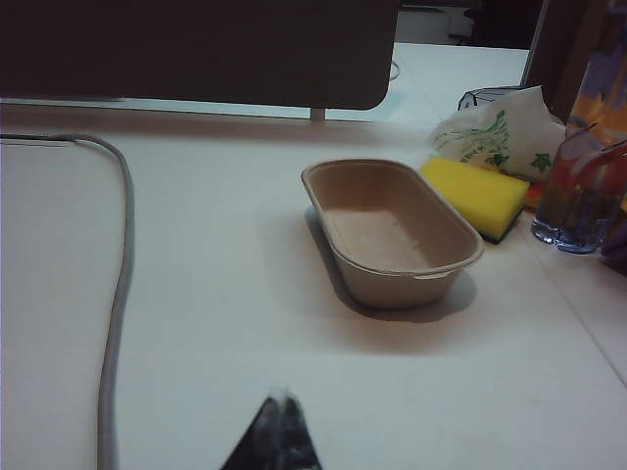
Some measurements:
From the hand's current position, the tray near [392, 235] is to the right.
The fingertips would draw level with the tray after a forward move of 11.2 inches.
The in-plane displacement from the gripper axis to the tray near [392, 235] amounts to 2.8 inches to the right and 5.2 inches down.
